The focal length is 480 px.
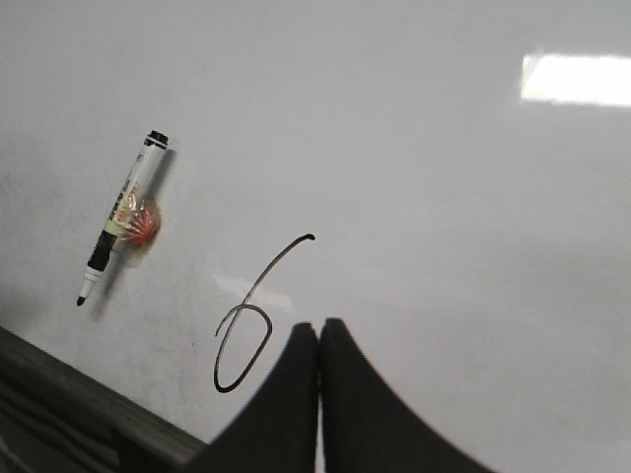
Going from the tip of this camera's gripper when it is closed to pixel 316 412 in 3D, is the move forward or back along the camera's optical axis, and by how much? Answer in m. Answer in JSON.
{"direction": "back", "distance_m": 0.034}

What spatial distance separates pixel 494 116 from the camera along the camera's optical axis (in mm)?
266

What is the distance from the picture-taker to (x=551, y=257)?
0.778 ft

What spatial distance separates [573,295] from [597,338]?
0.070 ft

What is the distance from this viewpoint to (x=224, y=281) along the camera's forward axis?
0.329 m

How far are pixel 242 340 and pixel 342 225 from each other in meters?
0.100

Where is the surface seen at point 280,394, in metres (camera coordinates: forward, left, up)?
(0.080, 0.006, -0.028)

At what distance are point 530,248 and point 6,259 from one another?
17.75 inches

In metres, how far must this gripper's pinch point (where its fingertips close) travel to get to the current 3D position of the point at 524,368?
0.155

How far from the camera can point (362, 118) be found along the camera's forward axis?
0.305 metres

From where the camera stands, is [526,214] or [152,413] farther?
[152,413]

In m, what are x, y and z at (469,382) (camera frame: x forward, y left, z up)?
(0.243, -0.075, -0.078)

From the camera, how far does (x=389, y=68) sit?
0.304 m

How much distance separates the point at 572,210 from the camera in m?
0.237

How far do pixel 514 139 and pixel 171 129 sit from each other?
25.7cm

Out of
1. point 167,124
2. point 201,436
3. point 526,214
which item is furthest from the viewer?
point 167,124

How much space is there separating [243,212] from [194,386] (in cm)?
12.0

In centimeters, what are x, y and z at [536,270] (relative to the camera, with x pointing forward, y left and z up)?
(23.9, -10.7, -2.2)

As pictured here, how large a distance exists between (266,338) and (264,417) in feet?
0.771

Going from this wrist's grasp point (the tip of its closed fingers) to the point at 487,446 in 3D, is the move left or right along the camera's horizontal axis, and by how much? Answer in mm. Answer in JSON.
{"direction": "right", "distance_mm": 80}

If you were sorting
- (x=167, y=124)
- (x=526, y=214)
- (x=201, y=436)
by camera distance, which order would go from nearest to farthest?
(x=526, y=214)
(x=201, y=436)
(x=167, y=124)

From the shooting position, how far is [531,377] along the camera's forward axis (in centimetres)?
23.0

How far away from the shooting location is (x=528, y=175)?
0.822 feet

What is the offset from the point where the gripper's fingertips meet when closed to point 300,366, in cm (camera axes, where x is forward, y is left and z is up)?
(-2.8, 0.4, 0.6)

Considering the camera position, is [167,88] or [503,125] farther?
[167,88]

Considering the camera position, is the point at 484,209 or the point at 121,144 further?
the point at 121,144

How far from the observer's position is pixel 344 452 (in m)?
0.064
